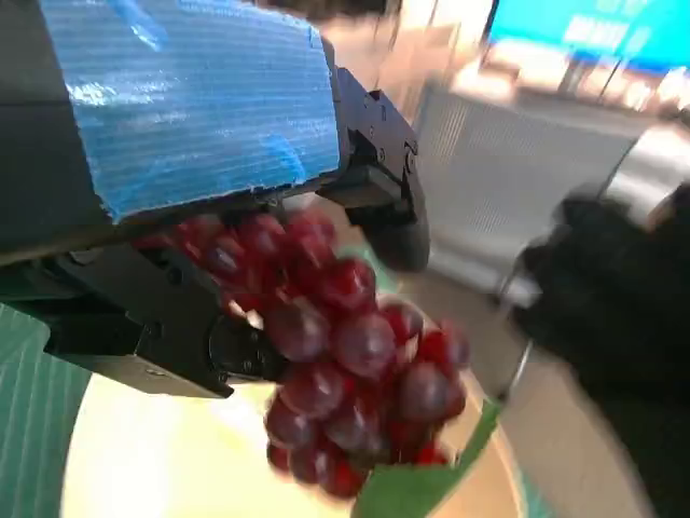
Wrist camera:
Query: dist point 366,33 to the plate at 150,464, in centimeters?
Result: Around 180.5 centimeters.
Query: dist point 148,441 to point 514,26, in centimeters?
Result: Around 120.3 centimeters.
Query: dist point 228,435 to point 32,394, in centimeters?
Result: Around 13.7 centimeters.
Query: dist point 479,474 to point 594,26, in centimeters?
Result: Around 115.8 centimeters.
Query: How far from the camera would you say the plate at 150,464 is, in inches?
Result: Around 9.5 inches.
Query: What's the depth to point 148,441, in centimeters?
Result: Around 24.5 centimeters.
